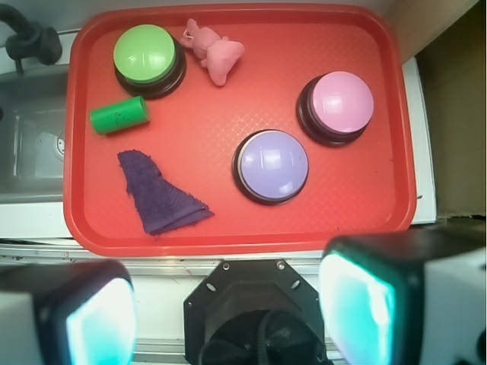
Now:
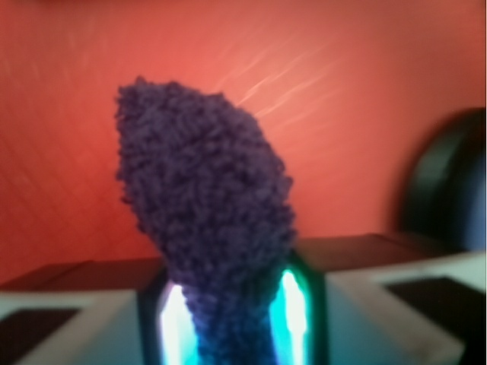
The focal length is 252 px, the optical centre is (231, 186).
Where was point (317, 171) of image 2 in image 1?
[212, 174]
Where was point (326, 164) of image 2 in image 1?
[214, 170]
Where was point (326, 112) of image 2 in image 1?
[209, 152]
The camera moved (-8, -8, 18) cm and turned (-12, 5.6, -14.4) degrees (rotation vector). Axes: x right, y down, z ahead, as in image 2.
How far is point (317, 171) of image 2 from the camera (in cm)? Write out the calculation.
Match in image 1: (212, 174)
Lens distortion: small
Without the rotation = (212, 174) rotated by (12, -5.6, 14.4) degrees = (197, 112)
Parallax in x = 197 - 317 = -120 px
Pixels from centre = 197 - 231 = -34 px
Depth = (focal length * move right - pixels from centre * move ahead) / parallax = (252 * (-8) - (-34) * 18) / (-120) = (-2016 - (-612)) / (-120) = -1404 / (-120) = 11.7 cm
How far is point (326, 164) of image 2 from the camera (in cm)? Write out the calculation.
Match in image 1: (214, 170)
Lens distortion: small
Without the rotation = (214, 170) rotated by (12, -5.6, 14.4) degrees = (200, 108)
Parallax in x = 200 - 326 = -126 px
Pixels from centre = 200 - 231 = -31 px
Depth = (focal length * move right - pixels from centre * move ahead) / parallax = (252 * (-8) - (-31) * 18) / (-126) = (-2016 - (-558)) / (-126) = -1458 / (-126) = 11.6 cm
